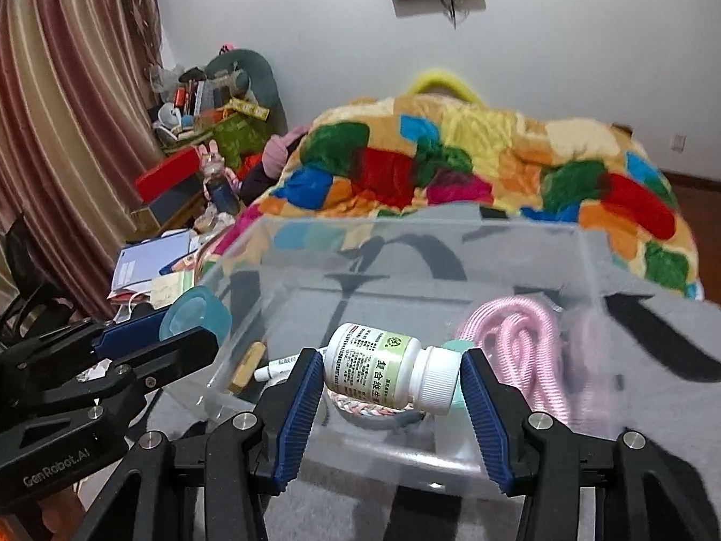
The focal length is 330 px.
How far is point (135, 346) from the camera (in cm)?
13.8
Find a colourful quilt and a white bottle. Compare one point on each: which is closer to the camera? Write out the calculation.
Colourful quilt: pixel (396, 156), depth ~ 66.1 cm
White bottle: pixel (370, 364), depth ~ 11.4 cm
Depths: 11.4 < 66.1
Closer: white bottle
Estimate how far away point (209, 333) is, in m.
0.13
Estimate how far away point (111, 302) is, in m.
0.69
